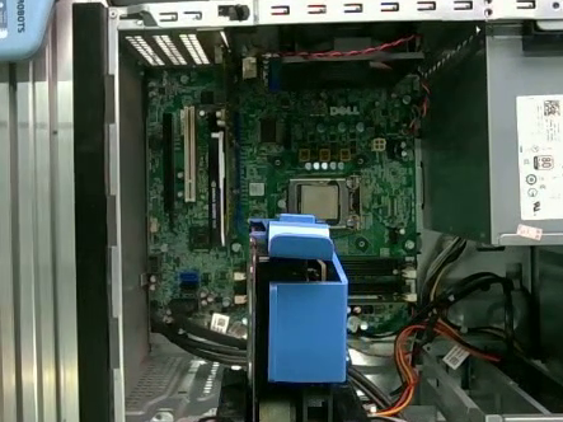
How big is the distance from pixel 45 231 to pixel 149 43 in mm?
219

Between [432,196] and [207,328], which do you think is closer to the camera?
[207,328]

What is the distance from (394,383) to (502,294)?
129mm

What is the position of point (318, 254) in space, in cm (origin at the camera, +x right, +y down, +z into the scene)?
(0.9, 1.1, 12.9)

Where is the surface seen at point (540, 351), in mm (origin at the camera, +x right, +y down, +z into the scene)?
(227, 123, 453)

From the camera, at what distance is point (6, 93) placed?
18.52 inches

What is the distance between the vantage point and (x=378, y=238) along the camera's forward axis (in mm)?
460

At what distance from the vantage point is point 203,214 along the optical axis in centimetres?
45.6

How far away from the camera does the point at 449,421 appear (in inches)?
15.13

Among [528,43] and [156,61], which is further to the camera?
[156,61]

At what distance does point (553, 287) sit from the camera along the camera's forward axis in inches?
17.14

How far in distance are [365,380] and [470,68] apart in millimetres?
244

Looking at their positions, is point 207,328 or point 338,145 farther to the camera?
point 338,145

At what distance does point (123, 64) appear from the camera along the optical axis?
15.11 inches

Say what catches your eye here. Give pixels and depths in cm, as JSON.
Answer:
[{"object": "green motherboard", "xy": [310, 159], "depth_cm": 45.6}, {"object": "blue caddy", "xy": [304, 312], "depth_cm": 12.4}]

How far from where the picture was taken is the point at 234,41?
0.378m

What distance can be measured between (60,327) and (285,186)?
257 mm

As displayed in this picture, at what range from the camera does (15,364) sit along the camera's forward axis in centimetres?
48.0
